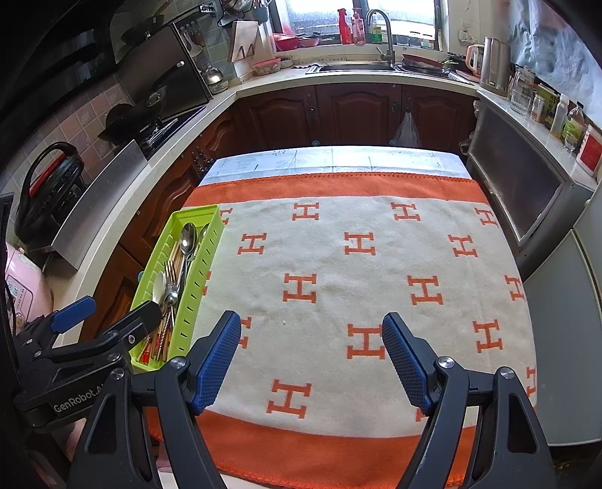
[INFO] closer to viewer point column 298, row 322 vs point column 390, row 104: Point column 298, row 322
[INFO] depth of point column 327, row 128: 929mm
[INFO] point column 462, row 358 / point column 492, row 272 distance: 151mm
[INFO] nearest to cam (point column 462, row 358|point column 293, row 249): Point column 462, row 358
